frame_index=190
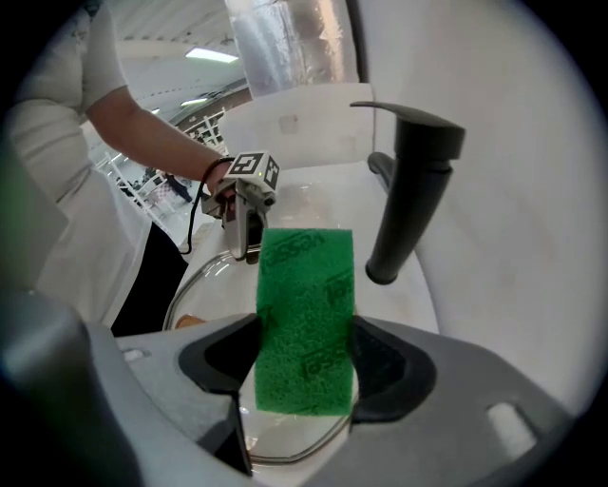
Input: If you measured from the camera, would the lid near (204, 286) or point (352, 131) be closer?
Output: lid near (204, 286)
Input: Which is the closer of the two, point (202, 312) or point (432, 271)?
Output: point (432, 271)
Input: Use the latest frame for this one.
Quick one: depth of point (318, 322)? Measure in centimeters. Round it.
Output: 9
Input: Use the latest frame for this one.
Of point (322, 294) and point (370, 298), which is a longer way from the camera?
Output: point (370, 298)
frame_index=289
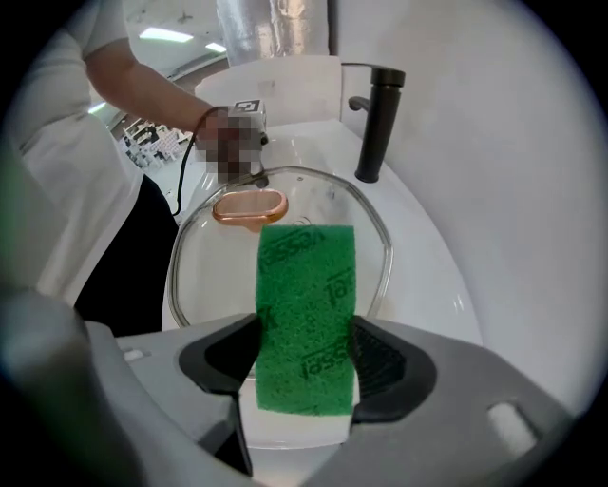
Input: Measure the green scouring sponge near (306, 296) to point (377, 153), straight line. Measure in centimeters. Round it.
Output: 23
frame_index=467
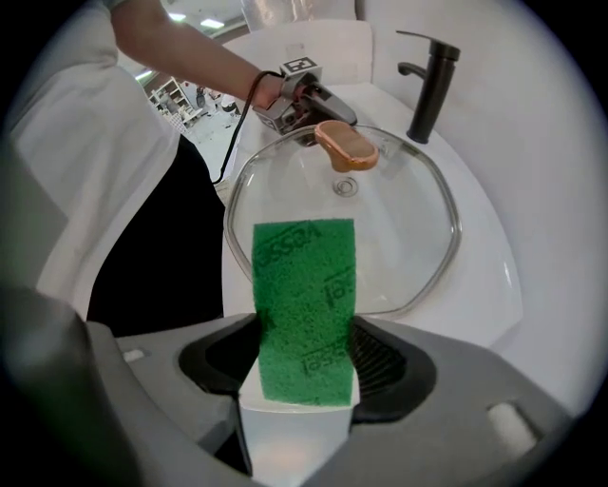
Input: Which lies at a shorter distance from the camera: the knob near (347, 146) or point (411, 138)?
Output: knob near (347, 146)
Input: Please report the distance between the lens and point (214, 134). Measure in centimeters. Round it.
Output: 240
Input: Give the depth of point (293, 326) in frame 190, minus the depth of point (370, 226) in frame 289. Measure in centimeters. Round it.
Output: -11
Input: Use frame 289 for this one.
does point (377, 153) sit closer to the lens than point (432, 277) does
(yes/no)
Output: no
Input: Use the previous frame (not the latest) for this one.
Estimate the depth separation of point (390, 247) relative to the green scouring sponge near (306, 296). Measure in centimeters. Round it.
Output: 8
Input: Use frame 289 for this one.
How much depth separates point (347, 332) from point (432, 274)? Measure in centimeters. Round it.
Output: 6
